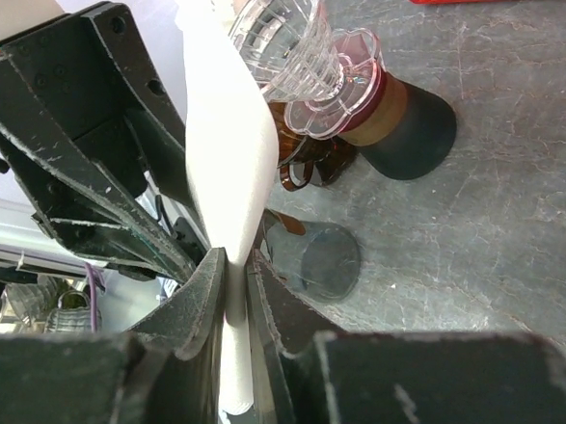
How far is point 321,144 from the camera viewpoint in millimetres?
474

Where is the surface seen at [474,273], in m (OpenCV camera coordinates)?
(0.156, 0.050, 0.357)

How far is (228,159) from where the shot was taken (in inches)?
5.46

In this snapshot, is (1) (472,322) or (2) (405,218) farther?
(2) (405,218)

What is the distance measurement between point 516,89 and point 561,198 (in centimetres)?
10.6

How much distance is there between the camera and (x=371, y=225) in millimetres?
443

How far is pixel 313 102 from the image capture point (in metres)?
0.342

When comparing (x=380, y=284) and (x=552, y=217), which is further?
(x=380, y=284)

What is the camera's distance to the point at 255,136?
133mm

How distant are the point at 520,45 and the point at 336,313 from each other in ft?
0.988

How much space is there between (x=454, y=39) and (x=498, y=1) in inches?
1.83

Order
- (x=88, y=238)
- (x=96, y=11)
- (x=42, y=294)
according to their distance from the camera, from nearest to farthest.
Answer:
(x=96, y=11), (x=88, y=238), (x=42, y=294)

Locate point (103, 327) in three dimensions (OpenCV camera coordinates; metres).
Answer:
(-0.378, 0.243, 0.841)

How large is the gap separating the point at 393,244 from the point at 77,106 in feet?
1.047

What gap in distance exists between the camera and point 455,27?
43.6cm

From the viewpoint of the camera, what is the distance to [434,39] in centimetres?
44.9

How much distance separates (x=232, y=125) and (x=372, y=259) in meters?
0.324

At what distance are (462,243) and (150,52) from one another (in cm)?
64.1

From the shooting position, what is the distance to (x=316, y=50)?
0.277 m

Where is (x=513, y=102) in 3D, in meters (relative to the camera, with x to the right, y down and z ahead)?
(0.196, -0.094, 0.374)

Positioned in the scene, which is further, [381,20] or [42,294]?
[42,294]

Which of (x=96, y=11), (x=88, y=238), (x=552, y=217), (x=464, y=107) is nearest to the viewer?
(x=96, y=11)

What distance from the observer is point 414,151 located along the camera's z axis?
38.8 cm
